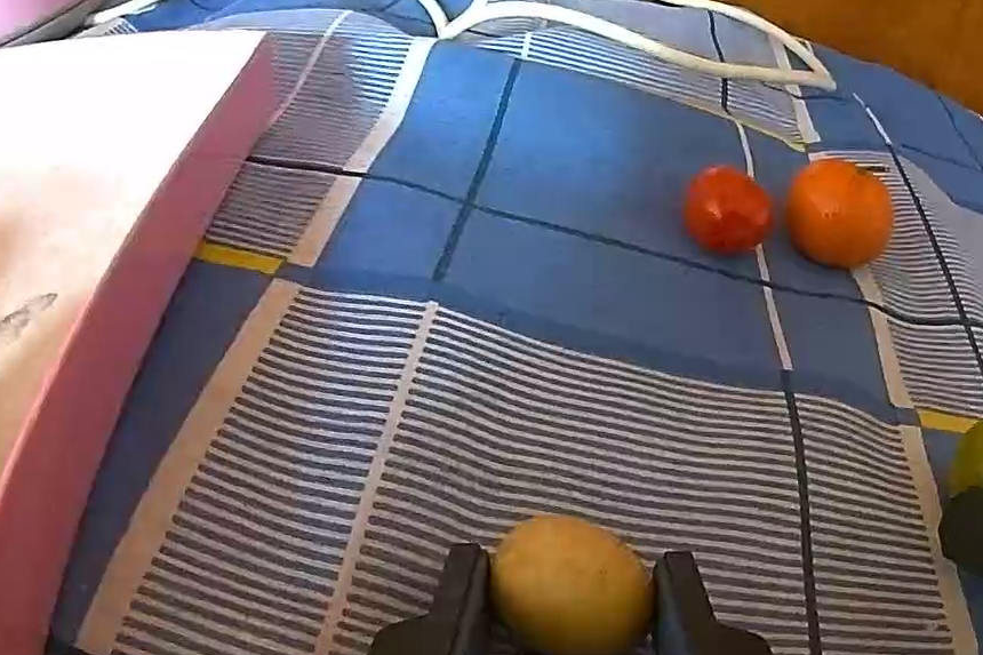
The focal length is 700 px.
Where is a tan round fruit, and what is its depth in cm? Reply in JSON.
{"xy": [568, 586], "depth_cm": 10.7}
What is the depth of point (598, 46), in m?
0.293
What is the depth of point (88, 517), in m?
0.110
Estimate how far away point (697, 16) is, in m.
0.340
